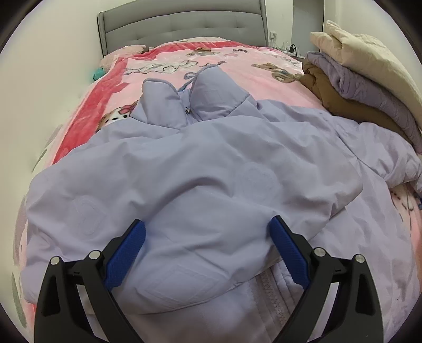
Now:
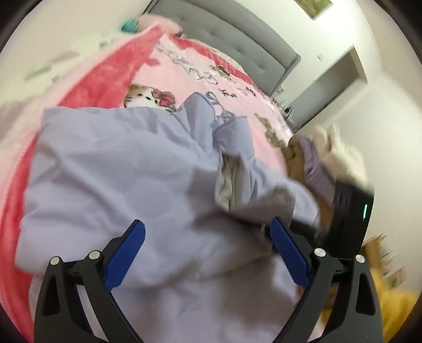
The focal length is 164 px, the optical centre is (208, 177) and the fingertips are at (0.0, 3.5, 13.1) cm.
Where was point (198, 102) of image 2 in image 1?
[147, 87]
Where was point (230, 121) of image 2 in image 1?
[195, 80]
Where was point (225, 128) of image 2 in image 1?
[194, 90]
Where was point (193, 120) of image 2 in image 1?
[146, 107]
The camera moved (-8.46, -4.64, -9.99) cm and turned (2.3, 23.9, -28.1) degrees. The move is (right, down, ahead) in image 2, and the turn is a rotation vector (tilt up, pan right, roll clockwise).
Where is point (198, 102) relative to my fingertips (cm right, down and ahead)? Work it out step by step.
Match in image 1: (147, 87)
Lens distortion: significant, but it mostly cancels in the depth
Corrected for the turn = (147, 87) rotated by (-2.3, -23.9, 28.1) degrees = (121, 38)
Parallax in x = 121 - 198 = -77 px
Pixels from centre = 121 - 208 = -87 px
Depth = (focal length * move right - pixels from centre * move ahead) / parallax = (164 * (-8.46) - (-87) * (-9.99)) / (-77) = (-1387.44 - 869.13) / (-77) = -2256.57 / (-77) = 29.3 cm
Right of the camera: about -1.9 cm
Down from the camera: about -14.7 cm
Offset = (right, down, depth) - fingertips = (-1.9, -14.7, 29.3) - (0.0, 3.5, 13.1) = (-1.9, -18.2, 16.2) cm
Would closing now pinch that exact spot? no
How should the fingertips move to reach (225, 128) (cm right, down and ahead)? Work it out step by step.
Match in image 1: (194, 90)
Lens distortion: significant, but it mostly cancels in the depth
Corrected for the turn = (194, 90) rotated by (-2.3, -23.9, 28.1) degrees = (169, 79)
Parallax in x = 169 - 225 = -56 px
Pixels from centre = 169 - 208 = -39 px
Depth = (focal length * move right - pixels from centre * move ahead) / parallax = (164 * (-8.46) - (-39) * (-9.99)) / (-56) = (-1387.44 - 389.61) / (-56) = -1777.05 / (-56) = 31.7 cm
Right of the camera: about 3.4 cm
Down from the camera: about -10.0 cm
Offset = (right, down, depth) - fingertips = (3.4, -10.0, 31.7) - (0.0, 3.5, 13.1) = (3.4, -13.5, 18.6) cm
Would closing now pinch that exact spot? no
